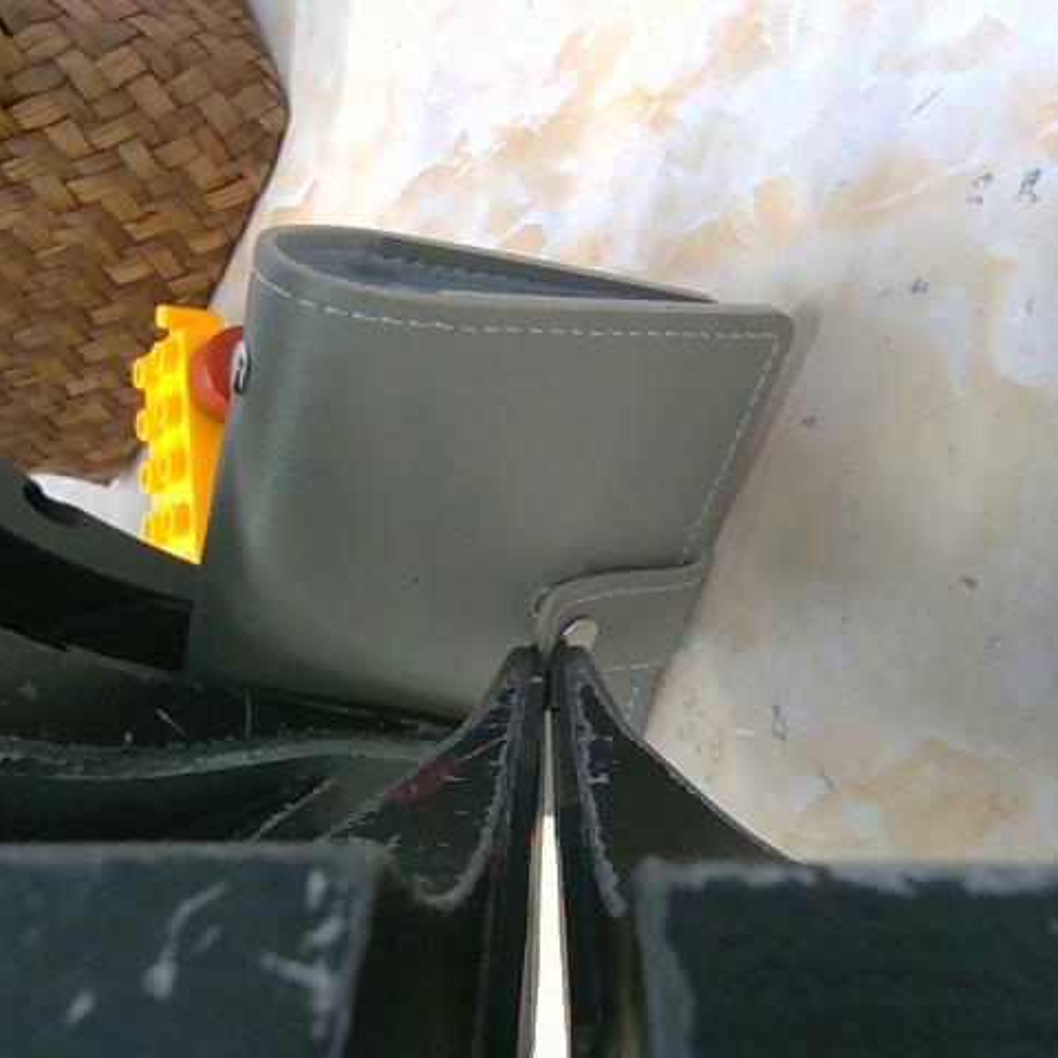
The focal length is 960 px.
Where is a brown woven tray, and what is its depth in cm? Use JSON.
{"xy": [60, 177], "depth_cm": 26.3}
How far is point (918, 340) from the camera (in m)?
0.139
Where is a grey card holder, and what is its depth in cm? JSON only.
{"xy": [490, 441], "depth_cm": 12.5}
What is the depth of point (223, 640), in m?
0.131
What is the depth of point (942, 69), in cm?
13.6
